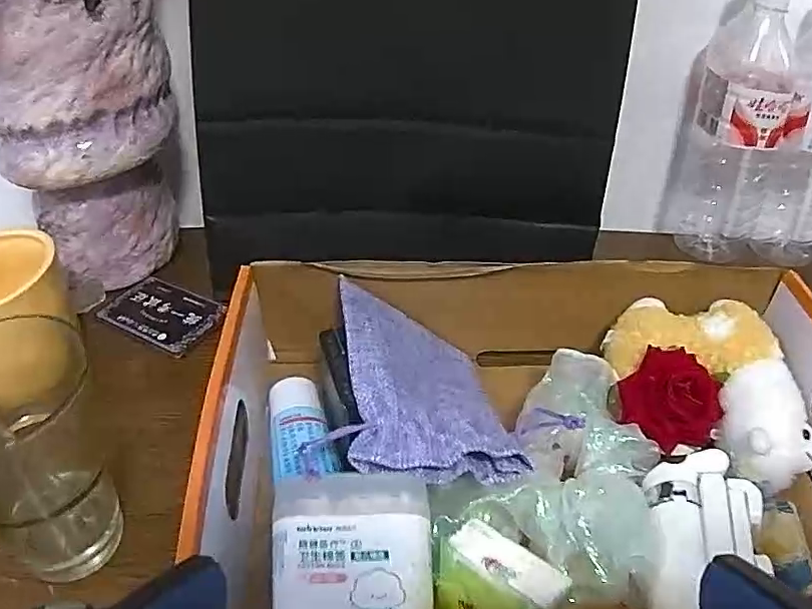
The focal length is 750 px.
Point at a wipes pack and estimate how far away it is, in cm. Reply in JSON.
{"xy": [351, 558], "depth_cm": 28.0}
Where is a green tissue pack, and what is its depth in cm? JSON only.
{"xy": [501, 573], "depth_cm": 26.3}
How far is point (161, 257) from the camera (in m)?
0.500
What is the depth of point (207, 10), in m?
0.361
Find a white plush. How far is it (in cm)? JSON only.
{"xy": [767, 423], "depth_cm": 36.7}
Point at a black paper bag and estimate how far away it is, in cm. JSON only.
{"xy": [411, 27], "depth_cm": 37.8}
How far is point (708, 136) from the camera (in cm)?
50.4
